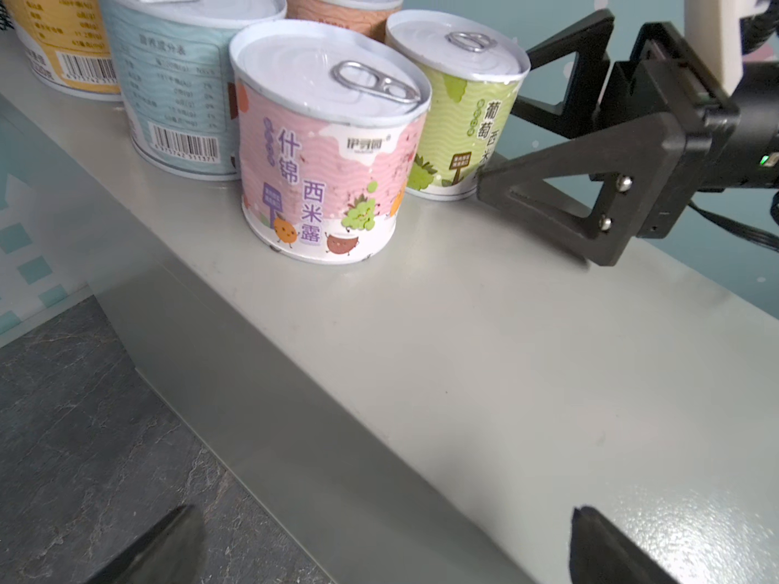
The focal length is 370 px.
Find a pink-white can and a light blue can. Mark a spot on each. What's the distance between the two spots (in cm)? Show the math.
Pink-white can: pixel (334, 99), depth ≈ 12.7 cm
Light blue can: pixel (168, 39), depth ≈ 13.7 cm
Offset in the image plane ≈ 6.8 cm
Depth offset = 13.7 - 12.7 = 1.0 cm
Distance = sqrt(offset in the image plane^2 + depth offset^2) = sqrt(6.8^2 + 1.0^2) = 6.9 cm
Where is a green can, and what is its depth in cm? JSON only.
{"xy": [473, 63], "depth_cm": 17.8}
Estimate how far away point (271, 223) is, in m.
0.155
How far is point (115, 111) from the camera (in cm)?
19.4
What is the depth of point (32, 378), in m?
0.442
